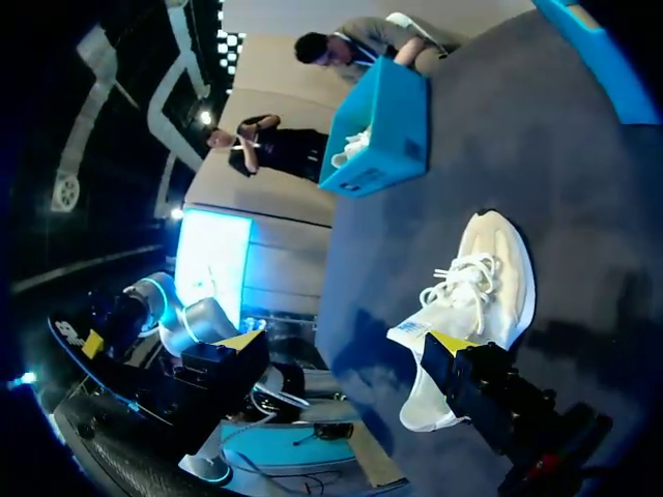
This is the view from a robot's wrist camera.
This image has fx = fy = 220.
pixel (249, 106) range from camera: 71.7 inches
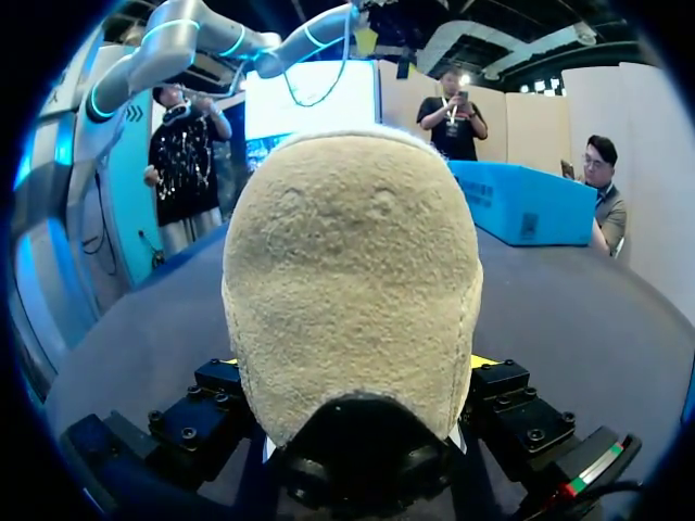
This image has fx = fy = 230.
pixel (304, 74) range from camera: 51.1 inches
